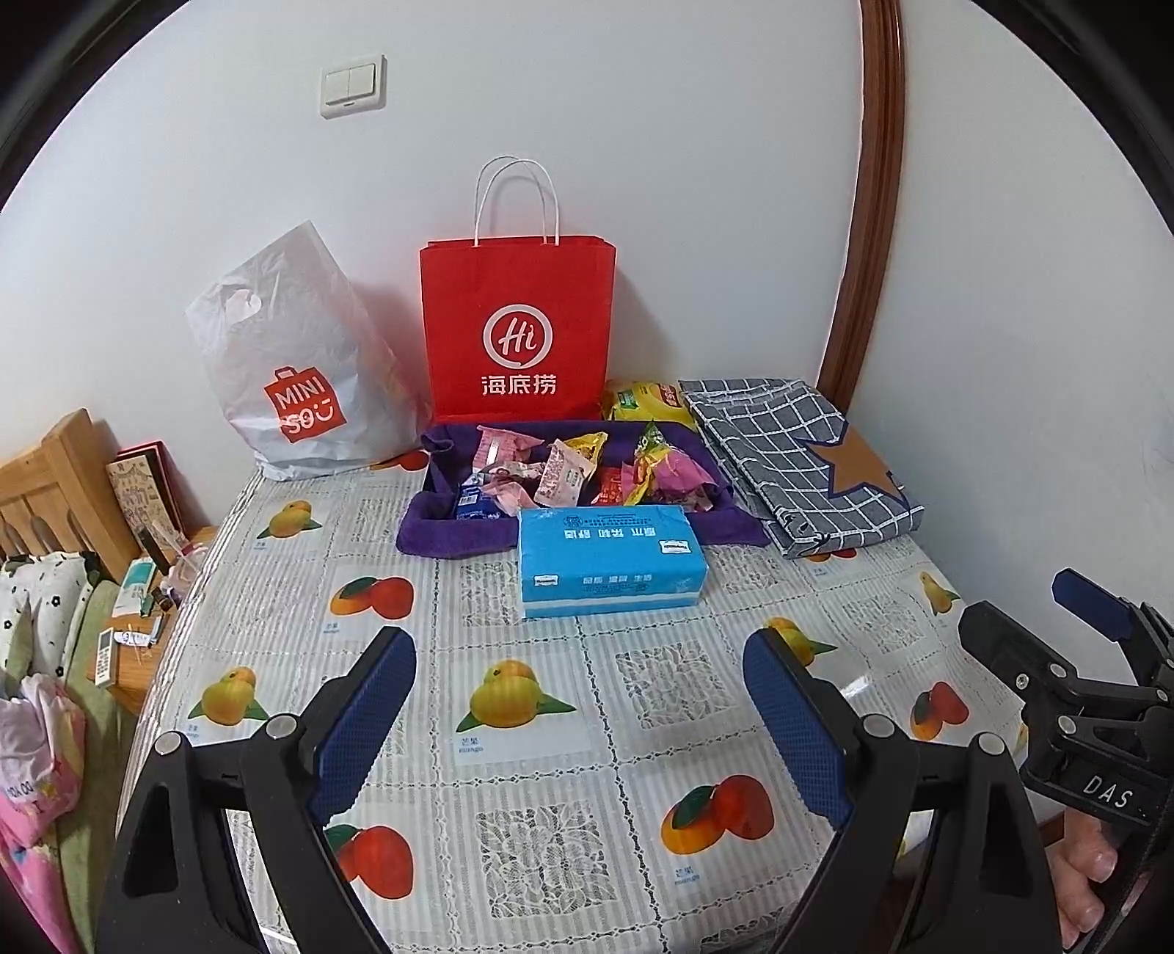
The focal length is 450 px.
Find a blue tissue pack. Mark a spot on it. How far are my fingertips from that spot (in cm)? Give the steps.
Where the fingertips would meet: at (579, 628), depth ≈ 13.1 cm
Blue tissue pack: at (585, 561), depth ≈ 35.9 cm
Forward = object depth - fingertip depth = 35.9 - 13.1 = 22.8 cm
Right of the fingertips ≈ 0.4 cm
Down from the fingertips ≈ 0.6 cm
Straight-line distance = √(forward² + right² + down²) = √(22.8² + 0.4² + 0.6²) = 22.8 cm
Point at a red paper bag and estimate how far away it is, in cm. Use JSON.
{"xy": [515, 312], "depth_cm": 49.9}
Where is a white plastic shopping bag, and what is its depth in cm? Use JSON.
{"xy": [307, 382], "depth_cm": 44.7}
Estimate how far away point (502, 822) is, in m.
0.24
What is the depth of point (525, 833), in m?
0.23
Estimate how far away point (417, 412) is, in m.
0.57
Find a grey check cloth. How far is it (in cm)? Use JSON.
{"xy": [752, 422], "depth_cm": 63.0}
